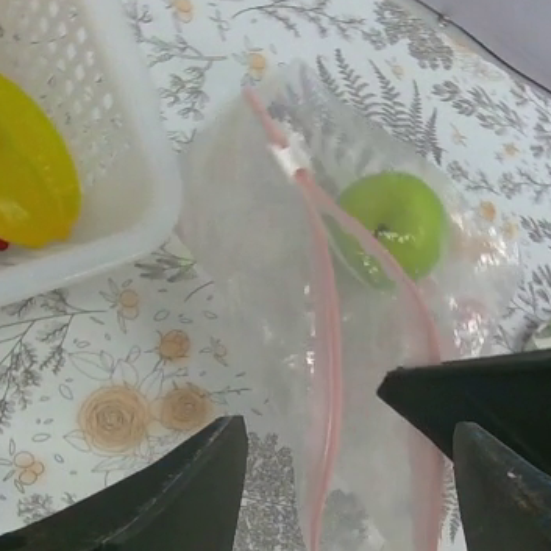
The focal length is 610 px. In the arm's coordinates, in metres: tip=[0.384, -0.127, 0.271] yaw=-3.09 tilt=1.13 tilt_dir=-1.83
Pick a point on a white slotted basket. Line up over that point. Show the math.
White slotted basket: at (58, 35)
Spot straight below the gripper: (118, 448)
Error right in the image ≈ -0.058 m
Error up in the image ≈ 0.189 m
Image right, in the arm's axes = (cos(yaw), sin(yaw)) = (cos(-3.09), sin(-3.09)) = (-0.999, -0.052)
Image up, in the arm's axes = (-sin(yaw), cos(yaw)) = (0.052, -0.999)
Move = error right * image right + error up * image up = -0.058 * (-0.999, -0.052) + 0.189 * (0.052, -0.999) = (0.068, -0.186) m
New position = tip + move = (0.384, -0.127) + (0.068, -0.186) = (0.452, -0.313) m
Distance to move = sqrt(0.068^2 + (-0.186)^2) = 0.198 m
Lined up to begin with (within 0.02 m)? 0.198 >= 0.02, so no
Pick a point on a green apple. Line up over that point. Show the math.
Green apple: at (394, 205)
Spot straight below the gripper: (118, 448)
Error right in the image ≈ 0.154 m
Error up in the image ≈ 0.163 m
Image right, in the arm's axes = (cos(yaw), sin(yaw)) = (cos(-3.09), sin(-3.09)) = (-0.999, -0.052)
Image up, in the arm's axes = (-sin(yaw), cos(yaw)) = (0.052, -0.999)
Move = error right * image right + error up * image up = 0.154 * (-0.999, -0.052) + 0.163 * (0.052, -0.999) = (-0.145, -0.171) m
New position = tip + move = (0.384, -0.127) + (-0.145, -0.171) = (0.239, -0.298) m
Distance to move = sqrt((-0.145)^2 + (-0.171)^2) = 0.224 m
Lined up to begin with (within 0.02 m)? 0.224 >= 0.02, so no
